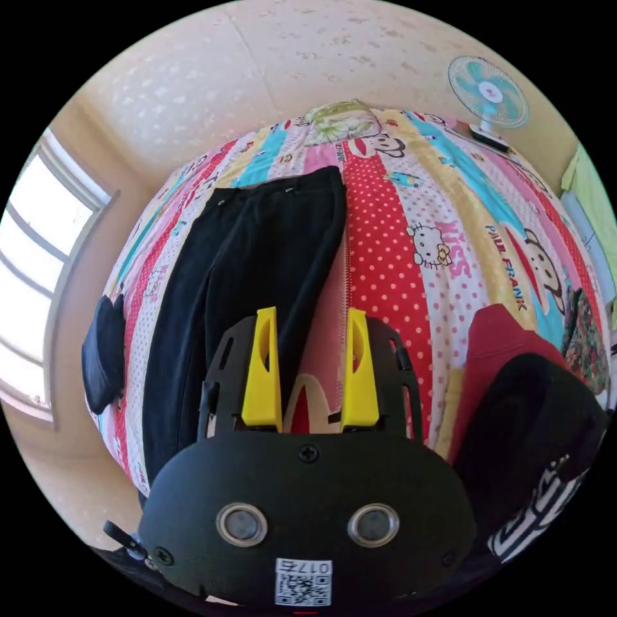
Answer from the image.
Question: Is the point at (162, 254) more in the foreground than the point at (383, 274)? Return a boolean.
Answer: false

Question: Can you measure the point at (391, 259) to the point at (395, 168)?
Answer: 33.7 centimeters

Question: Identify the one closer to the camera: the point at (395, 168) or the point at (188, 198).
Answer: the point at (395, 168)

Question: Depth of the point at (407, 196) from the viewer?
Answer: 33.0 centimeters

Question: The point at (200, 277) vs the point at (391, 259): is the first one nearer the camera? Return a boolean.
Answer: false

